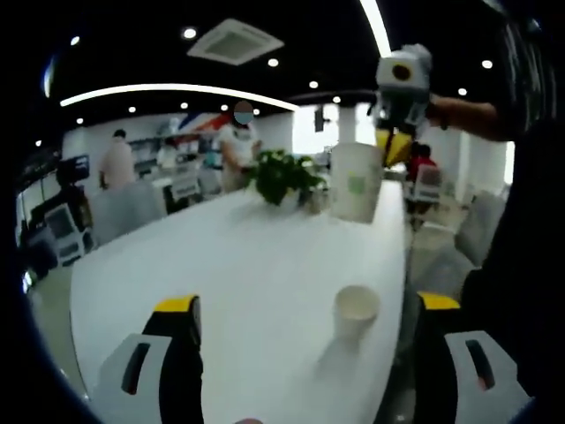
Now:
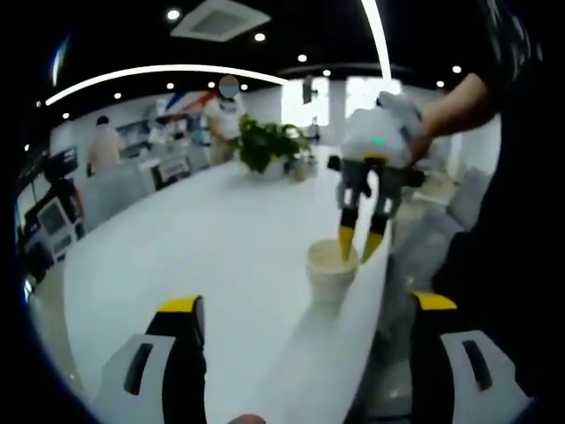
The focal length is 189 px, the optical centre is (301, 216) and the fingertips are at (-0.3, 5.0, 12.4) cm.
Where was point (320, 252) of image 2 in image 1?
[346, 295]
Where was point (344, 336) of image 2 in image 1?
[363, 367]
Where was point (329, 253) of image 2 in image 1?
[354, 295]
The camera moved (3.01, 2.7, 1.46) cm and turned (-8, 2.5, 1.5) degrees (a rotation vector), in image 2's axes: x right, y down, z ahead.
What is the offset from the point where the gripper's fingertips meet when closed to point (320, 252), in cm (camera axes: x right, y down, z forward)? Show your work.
In image 1: (346, 295)
Lens distortion: too large to triangulate
Estimated depth ≈ 27.3 cm
Right of the camera ≈ 2.9 cm
Down from the camera ≈ 5.2 cm
Offset = (right, down, depth) - fingertips = (2.9, 5.2, 27.3) - (-0.3, 5.0, 12.4) = (3.2, 0.2, 14.9) cm
Between the fingers? no
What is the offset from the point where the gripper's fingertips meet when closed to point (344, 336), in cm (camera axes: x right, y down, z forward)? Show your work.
In image 1: (363, 367)
Lens distortion: too large to triangulate
Estimated depth ≈ 25.0 cm
Right of the camera ≈ 6.9 cm
Down from the camera ≈ 18.9 cm
Offset = (right, down, depth) - fingertips = (6.9, 18.9, 25.0) - (-0.3, 5.0, 12.4) = (7.2, 13.9, 12.6) cm
Between the fingers? no
